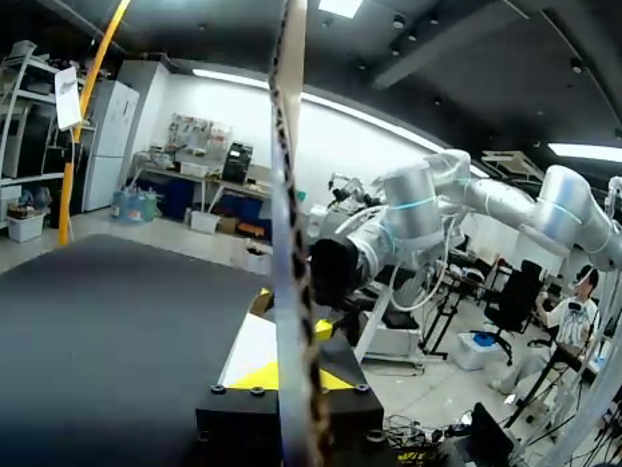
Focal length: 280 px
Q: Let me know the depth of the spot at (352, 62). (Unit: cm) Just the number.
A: 399.9
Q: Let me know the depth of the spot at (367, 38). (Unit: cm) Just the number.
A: 312.7
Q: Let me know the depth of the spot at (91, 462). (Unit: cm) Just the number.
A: 12.1
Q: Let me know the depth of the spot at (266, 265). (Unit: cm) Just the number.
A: 230.7
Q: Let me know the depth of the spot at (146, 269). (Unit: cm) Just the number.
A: 53.3
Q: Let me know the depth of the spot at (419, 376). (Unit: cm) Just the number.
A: 176.4
